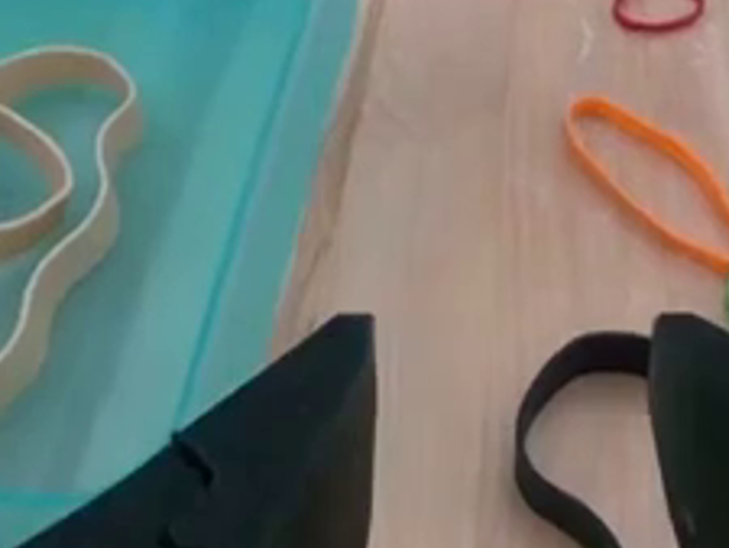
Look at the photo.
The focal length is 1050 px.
### What is the distance between the camera and pixel (43, 215) (centimeters)? A rough figure will do. Don't use digits.
thirty centimetres

### What's the distance to pixel (513, 228) from the camera position (centimeters)? A rough figure will do. Don't use digits.
thirty centimetres

### Depth to pixel (8, 406), please. Use centimeters. A rough figure will do. Don't use digits.
twenty-seven centimetres

### I wonder if pixel (490, 85) is further away from the camera than pixel (445, 484). (Y/N)
Y

### please estimate depth for pixel (370, 121)
Use centimeters. A rough figure will do. Don't use digits.
thirty-three centimetres

### Pixel (8, 89) is how far from the camera (centimeters)? A rough figure will do. Don't use digits.
thirty-four centimetres

